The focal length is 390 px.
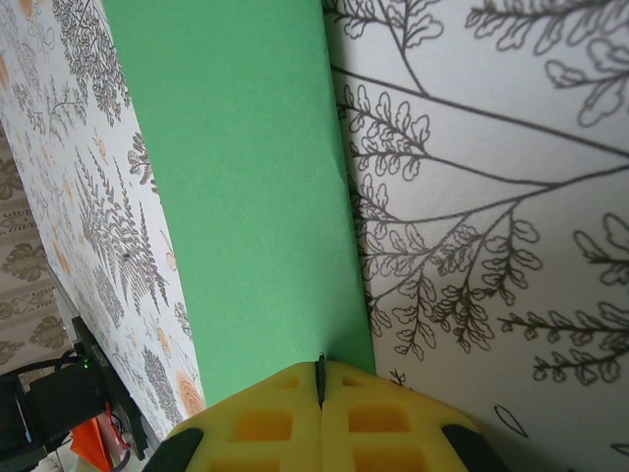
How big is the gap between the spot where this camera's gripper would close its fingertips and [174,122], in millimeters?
88

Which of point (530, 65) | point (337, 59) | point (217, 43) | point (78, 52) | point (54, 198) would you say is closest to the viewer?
point (530, 65)

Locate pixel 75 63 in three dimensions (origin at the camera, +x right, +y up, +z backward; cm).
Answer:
(-11.2, 7.9, -17.5)

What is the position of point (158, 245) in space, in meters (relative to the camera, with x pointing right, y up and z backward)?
(-0.067, -0.004, -0.162)

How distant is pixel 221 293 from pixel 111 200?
11.1 centimetres

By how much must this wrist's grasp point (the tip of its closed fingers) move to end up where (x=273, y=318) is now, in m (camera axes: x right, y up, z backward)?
(-0.013, 0.013, -0.011)

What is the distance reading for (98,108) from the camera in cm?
16.9

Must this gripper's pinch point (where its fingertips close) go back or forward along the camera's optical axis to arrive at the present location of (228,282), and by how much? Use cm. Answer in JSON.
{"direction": "forward", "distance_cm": 2.5}

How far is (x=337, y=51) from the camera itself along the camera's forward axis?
63 mm

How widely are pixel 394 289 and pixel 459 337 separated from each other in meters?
0.014

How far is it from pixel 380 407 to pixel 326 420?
0.038 feet

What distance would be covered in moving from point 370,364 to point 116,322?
10.72 inches

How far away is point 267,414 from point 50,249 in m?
0.553

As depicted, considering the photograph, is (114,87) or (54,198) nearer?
(114,87)

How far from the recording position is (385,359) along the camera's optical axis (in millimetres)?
77

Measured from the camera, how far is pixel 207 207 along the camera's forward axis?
11.5 cm

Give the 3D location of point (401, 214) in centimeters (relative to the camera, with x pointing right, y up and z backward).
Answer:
(1.4, 0.3, -6.4)

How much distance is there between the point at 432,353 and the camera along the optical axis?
6.7cm

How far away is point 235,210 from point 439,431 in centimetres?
7.1

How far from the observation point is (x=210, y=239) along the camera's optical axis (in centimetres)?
11.9

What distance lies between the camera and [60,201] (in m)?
0.323

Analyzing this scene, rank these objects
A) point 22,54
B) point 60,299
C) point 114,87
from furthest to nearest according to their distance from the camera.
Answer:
point 60,299 → point 22,54 → point 114,87

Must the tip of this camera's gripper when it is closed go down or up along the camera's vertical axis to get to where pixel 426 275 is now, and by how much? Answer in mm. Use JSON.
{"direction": "up", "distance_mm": 29}

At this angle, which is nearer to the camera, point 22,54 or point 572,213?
point 572,213

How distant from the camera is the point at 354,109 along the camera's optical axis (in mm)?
64

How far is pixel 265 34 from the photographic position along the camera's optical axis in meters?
0.075

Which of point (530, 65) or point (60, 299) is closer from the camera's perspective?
point (530, 65)
